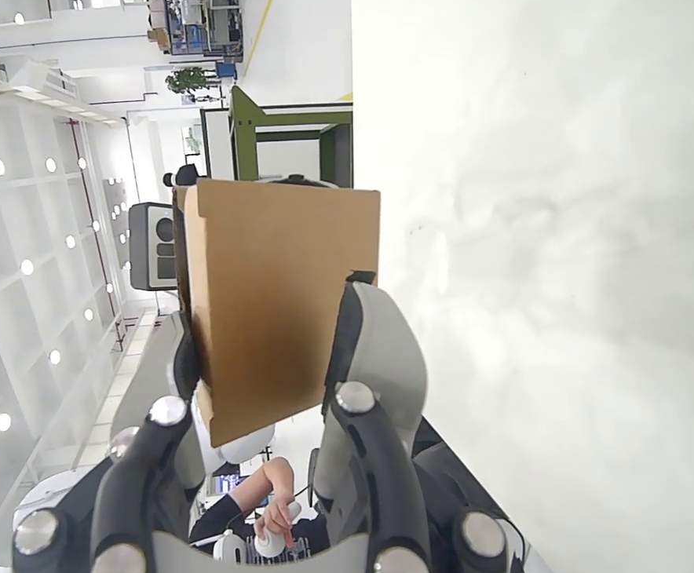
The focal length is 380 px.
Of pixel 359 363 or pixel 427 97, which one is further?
pixel 427 97

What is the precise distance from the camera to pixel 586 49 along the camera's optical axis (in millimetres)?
259

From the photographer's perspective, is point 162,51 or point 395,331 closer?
point 395,331

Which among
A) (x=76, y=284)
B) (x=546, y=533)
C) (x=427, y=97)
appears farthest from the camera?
(x=76, y=284)

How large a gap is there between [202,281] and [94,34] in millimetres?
5513

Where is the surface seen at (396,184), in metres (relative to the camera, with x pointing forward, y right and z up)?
(0.516, 0.061, 0.137)

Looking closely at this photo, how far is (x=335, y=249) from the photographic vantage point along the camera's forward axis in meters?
0.138

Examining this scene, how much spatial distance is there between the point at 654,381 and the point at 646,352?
0.018 meters

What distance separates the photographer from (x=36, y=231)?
4.516 meters

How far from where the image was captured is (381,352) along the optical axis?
9.6cm

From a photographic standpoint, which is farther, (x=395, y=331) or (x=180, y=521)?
(x=395, y=331)

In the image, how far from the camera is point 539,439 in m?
0.335

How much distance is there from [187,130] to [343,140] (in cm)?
536.5

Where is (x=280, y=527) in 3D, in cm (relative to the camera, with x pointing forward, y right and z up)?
(80.2, -14.8, -54.8)

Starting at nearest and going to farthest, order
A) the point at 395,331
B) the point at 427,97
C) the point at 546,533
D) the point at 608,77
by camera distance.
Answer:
the point at 395,331 < the point at 608,77 < the point at 546,533 < the point at 427,97

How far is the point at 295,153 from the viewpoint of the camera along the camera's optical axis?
1.360 metres

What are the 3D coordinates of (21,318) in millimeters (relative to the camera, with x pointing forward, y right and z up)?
(4052, -4150, -368)

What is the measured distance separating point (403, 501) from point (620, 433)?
0.266 meters

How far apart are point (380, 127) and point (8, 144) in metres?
5.944

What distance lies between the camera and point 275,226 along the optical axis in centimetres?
11.9

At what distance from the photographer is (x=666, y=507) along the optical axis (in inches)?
9.25

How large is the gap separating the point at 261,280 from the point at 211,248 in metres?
0.019

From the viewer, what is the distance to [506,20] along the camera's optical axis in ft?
1.034
